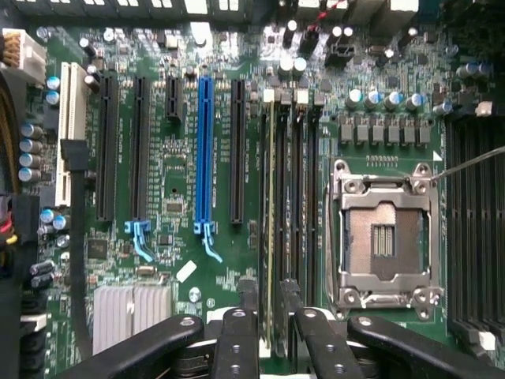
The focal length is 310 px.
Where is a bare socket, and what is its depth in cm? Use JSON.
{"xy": [384, 238], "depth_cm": 20.1}
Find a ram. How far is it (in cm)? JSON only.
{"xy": [270, 222], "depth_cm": 19.6}
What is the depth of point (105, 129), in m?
0.19
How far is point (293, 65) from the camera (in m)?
0.20
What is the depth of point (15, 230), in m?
0.17
